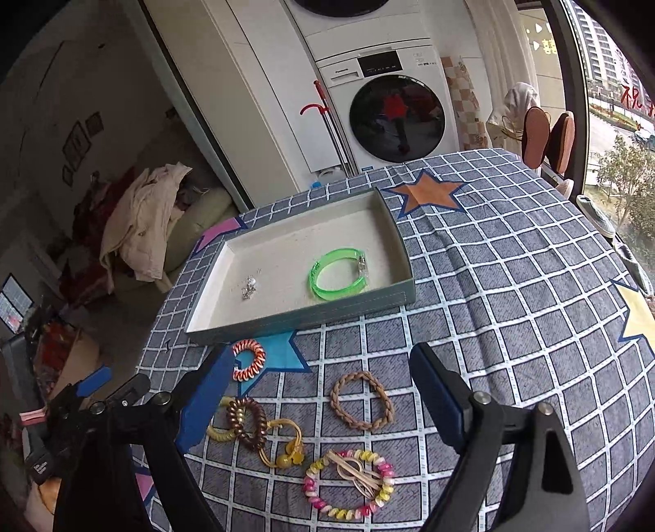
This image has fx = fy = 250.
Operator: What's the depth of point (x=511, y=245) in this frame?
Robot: 0.242 m
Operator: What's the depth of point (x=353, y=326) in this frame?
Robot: 0.255 m
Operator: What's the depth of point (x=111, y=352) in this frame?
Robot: 1.449 m
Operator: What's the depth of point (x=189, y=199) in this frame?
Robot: 1.117 m
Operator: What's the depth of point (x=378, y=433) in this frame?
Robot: 0.172 m
